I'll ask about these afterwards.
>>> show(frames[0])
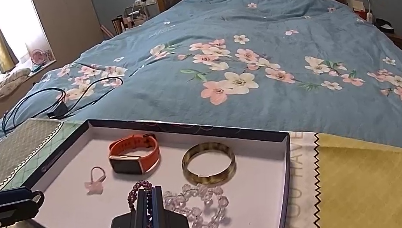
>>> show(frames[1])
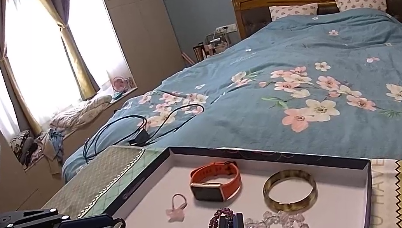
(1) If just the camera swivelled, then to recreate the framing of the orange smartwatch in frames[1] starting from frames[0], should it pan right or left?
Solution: left
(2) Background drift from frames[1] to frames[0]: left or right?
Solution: left
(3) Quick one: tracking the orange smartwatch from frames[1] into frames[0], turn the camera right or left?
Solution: left
